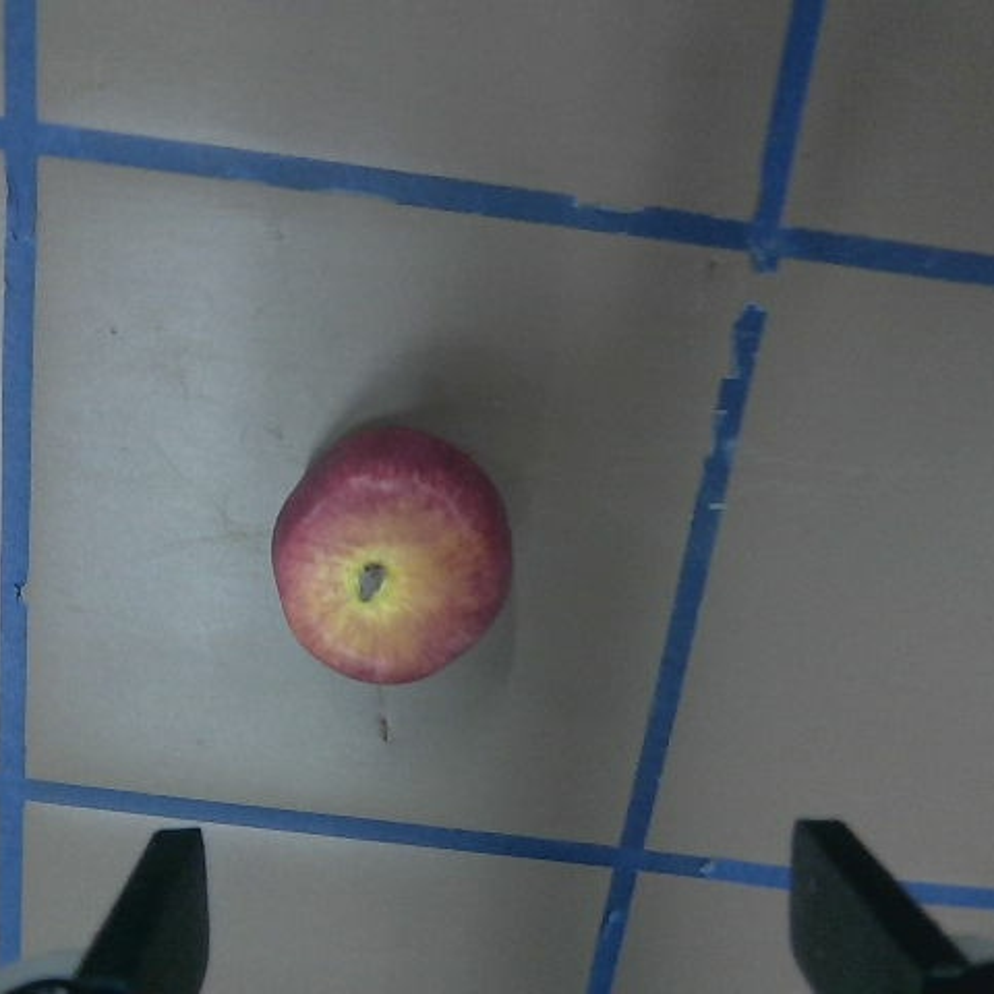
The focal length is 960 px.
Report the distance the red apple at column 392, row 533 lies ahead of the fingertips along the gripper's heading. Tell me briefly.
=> Still 12.0 centimeters.
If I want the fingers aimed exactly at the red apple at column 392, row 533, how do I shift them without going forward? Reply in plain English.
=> 2.1 centimeters left and 3.5 centimeters up to line up with the red apple at column 392, row 533.
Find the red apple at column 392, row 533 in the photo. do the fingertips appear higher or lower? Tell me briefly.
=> In the photo, the fingertips appear lower than the red apple at column 392, row 533.
